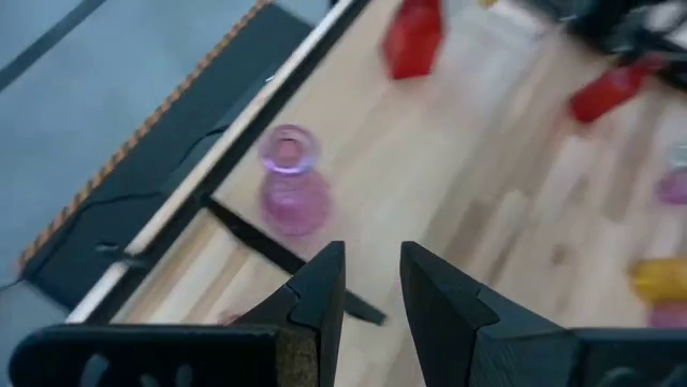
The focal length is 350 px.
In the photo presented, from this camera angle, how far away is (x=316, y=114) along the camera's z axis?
37.9 cm

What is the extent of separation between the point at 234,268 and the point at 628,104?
709mm

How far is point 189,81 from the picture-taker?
1426 mm

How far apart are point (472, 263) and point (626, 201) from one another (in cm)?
28.5

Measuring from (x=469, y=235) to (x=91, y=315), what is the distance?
51.4cm

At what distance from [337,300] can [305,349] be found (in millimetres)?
34

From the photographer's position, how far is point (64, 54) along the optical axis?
1.419 metres

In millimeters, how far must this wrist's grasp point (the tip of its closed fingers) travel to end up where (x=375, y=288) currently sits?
237

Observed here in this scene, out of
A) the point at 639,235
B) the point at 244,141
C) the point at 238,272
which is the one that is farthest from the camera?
the point at 639,235

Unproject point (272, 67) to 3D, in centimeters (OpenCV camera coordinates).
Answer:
(-31.2, -54.9, 147.1)

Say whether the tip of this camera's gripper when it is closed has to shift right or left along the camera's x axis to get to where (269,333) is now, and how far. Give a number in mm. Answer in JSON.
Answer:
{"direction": "left", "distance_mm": 18}

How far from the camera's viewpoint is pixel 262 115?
0.511m

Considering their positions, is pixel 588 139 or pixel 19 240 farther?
pixel 19 240

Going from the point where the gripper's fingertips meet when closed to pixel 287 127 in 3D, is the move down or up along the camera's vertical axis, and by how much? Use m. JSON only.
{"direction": "up", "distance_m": 0.063}

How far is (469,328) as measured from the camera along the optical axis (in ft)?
0.201

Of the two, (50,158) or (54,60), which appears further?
(54,60)

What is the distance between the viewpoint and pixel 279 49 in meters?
1.500

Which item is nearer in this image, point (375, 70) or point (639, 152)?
point (375, 70)

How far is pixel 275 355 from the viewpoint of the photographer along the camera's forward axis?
3.5cm

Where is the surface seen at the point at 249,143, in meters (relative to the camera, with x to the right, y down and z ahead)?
(-0.138, -0.076, 0.498)

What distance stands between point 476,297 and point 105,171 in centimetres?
153.5

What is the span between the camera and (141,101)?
139.7 cm

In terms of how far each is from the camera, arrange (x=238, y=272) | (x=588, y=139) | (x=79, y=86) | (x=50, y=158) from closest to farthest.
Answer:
(x=238, y=272)
(x=588, y=139)
(x=50, y=158)
(x=79, y=86)

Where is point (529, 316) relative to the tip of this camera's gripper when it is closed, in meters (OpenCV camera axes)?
(0.023, 0.002, -0.048)

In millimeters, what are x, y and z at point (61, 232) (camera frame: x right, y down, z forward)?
(-1004, 127, 1216)

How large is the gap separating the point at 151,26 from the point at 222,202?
5.087 ft

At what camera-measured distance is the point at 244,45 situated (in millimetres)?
1494
